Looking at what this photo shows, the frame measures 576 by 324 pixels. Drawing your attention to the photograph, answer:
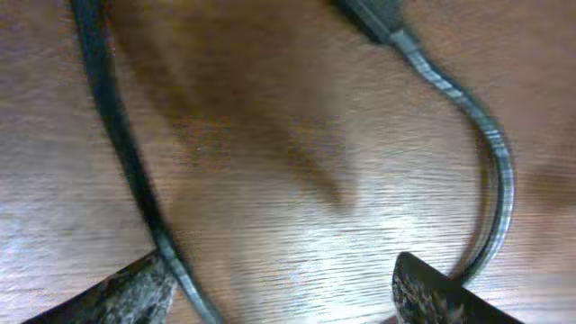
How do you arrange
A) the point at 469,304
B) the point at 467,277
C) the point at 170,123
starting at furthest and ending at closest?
the point at 467,277
the point at 170,123
the point at 469,304

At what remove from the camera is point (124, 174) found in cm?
8.5

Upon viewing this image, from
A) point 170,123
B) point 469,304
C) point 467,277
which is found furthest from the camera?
point 467,277

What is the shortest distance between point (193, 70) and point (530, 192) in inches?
5.77

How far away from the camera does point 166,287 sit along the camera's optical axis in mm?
90

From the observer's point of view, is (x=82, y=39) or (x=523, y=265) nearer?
(x=82, y=39)

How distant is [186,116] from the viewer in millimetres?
84

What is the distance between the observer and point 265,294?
11.3cm

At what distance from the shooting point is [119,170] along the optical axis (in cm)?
8.4

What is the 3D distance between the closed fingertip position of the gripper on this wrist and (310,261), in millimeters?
20

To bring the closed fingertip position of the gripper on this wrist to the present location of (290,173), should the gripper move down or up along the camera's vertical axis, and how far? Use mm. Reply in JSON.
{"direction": "up", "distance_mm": 30}

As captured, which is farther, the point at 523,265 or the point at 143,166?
the point at 523,265

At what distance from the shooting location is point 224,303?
0.361 ft

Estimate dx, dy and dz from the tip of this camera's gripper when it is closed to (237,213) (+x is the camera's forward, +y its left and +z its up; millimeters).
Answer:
(3, 16, 17)

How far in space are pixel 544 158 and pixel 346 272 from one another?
9.7cm

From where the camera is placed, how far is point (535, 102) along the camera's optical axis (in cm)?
11.1

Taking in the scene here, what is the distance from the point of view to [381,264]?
12.2cm

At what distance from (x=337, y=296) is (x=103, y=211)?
9.4 centimetres

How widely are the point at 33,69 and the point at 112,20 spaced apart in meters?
0.023

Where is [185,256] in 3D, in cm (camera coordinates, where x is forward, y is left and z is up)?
(9.9, 3.5, -3.2)

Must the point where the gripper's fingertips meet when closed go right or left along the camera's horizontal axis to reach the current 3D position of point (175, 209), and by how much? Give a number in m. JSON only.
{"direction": "left", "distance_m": 0.035}

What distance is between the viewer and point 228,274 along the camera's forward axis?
10.6 centimetres

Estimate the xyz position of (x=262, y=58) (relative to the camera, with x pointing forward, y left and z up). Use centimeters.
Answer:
(8.3, 0.8, 3.0)

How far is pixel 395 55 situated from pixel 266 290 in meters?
0.095

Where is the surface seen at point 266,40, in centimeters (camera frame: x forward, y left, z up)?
(8.2, 0.6, 3.4)
